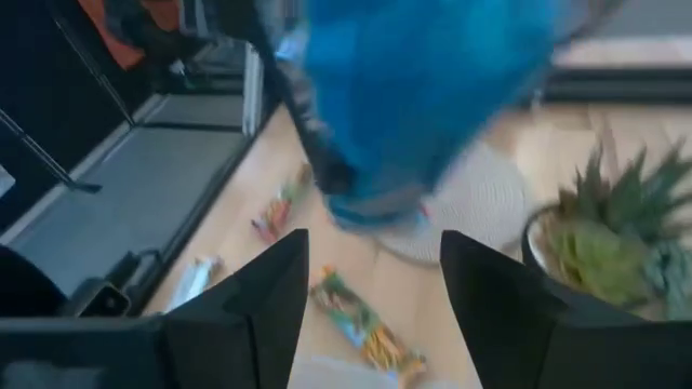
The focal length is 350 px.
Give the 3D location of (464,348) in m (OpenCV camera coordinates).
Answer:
(0.102, 0.131, 0.297)

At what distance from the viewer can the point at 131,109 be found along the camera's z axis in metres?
2.087

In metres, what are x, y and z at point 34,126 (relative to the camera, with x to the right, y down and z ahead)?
(-1.459, -0.319, 1.640)

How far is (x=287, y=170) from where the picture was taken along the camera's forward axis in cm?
49.3

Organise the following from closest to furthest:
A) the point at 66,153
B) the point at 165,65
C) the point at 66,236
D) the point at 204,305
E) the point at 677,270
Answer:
the point at 204,305
the point at 677,270
the point at 165,65
the point at 66,236
the point at 66,153

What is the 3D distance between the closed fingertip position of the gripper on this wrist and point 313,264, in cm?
27.9

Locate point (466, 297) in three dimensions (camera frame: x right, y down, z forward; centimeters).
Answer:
(3.2, 2.7, 9.0)

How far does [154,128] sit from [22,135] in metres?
0.632

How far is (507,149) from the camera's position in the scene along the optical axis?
45.3cm

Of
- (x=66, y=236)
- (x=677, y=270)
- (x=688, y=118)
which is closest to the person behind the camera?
(x=677, y=270)

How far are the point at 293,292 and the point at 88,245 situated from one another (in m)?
1.832

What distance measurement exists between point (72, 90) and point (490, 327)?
226.5 cm

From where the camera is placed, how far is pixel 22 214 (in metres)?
1.666

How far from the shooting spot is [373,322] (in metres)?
0.311

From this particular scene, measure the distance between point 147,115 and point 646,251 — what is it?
8.224 ft

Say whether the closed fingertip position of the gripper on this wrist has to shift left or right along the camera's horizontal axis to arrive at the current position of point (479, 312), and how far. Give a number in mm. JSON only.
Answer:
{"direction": "right", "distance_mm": 22}

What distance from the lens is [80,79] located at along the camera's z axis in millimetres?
1787

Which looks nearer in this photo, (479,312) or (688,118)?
(479,312)

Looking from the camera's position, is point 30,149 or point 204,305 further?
point 30,149

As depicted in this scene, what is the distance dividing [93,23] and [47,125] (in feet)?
1.894

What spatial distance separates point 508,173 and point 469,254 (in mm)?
371

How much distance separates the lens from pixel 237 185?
0.488 metres

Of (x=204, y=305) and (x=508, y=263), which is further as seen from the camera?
(x=508, y=263)

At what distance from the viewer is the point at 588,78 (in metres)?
0.507

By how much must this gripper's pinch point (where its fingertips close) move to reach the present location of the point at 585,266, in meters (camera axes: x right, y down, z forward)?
(0.168, 0.034, 0.148)

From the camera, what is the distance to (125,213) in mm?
1628

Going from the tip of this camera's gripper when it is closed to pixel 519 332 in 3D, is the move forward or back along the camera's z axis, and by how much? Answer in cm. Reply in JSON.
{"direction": "back", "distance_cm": 4.0}
